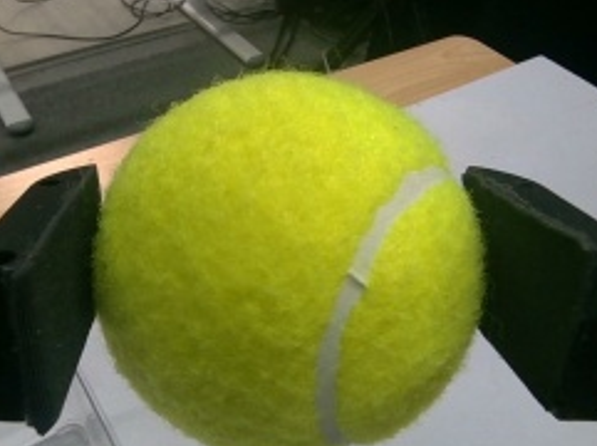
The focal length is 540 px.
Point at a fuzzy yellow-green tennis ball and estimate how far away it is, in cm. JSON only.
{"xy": [291, 261], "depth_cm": 7.7}
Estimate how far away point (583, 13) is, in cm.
118.2
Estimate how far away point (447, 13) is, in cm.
148.8
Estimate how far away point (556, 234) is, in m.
0.083
